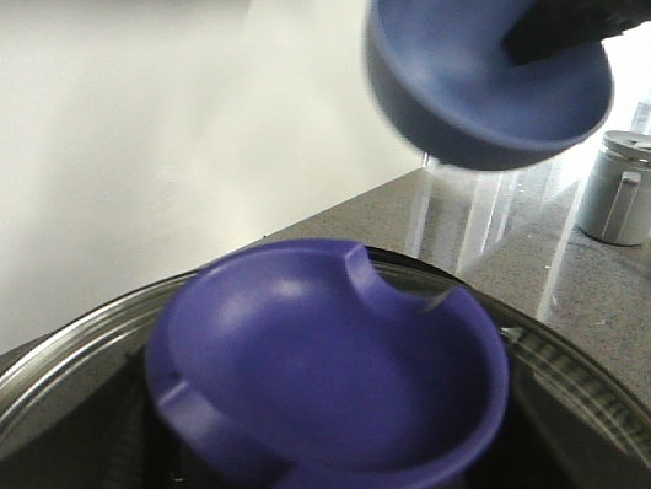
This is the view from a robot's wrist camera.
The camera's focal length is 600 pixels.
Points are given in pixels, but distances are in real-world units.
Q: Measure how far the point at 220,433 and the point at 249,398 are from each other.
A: 0.016 meters
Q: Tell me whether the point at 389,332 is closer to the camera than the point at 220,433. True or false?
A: false
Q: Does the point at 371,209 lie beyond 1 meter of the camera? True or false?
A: false
